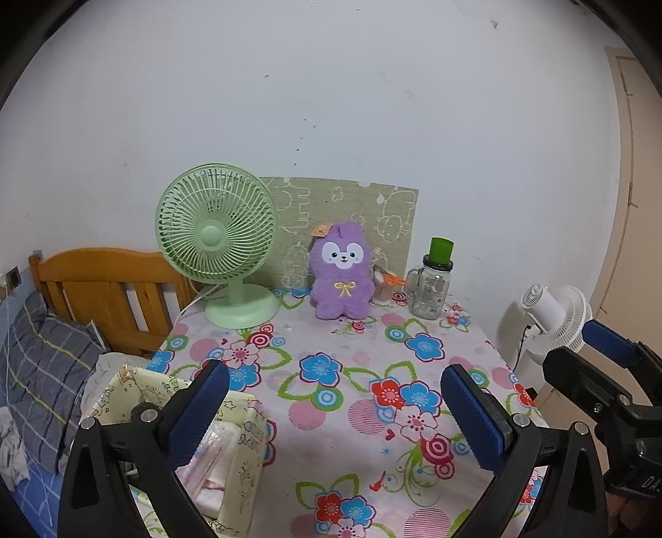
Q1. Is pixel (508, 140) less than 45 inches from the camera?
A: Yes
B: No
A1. A

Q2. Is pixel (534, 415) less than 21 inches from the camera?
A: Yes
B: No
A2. A

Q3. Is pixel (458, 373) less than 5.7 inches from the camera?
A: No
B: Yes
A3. B

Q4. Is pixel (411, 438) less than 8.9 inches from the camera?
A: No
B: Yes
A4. A

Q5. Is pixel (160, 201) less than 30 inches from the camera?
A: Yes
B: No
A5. A

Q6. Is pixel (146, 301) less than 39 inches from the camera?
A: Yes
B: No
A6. A

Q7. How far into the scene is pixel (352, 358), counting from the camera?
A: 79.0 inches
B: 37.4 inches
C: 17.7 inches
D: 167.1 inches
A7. C

